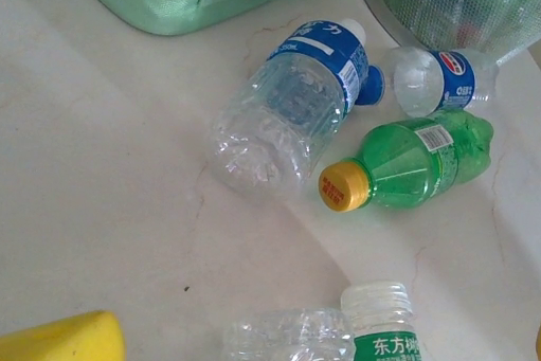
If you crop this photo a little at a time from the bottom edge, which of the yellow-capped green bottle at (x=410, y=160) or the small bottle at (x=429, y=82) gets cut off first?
The yellow-capped green bottle

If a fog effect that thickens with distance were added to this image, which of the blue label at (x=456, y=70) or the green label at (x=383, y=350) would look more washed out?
The blue label

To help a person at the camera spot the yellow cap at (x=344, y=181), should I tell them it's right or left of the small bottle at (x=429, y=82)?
Left

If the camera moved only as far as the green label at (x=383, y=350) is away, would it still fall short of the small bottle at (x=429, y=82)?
Yes

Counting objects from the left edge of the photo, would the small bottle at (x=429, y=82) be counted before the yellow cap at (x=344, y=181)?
No

